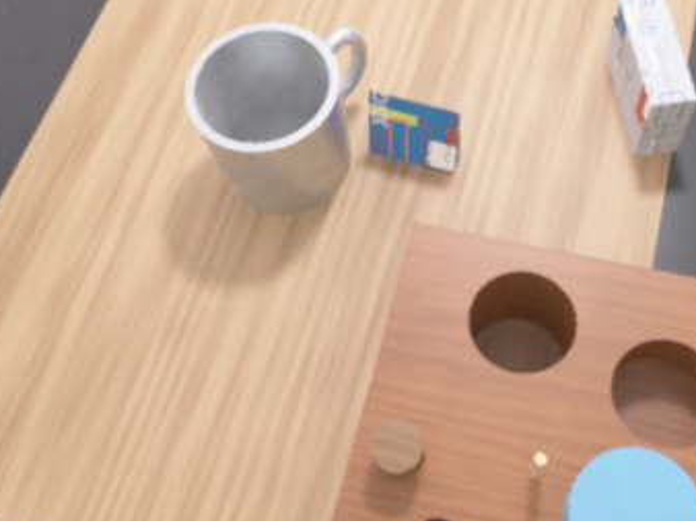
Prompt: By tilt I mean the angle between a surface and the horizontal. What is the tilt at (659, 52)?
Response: 0 deg

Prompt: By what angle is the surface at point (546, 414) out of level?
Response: 0 deg

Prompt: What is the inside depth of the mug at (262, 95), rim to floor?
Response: 73mm

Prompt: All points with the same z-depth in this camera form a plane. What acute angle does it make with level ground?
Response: 25 deg

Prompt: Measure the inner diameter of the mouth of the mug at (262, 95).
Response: 74mm

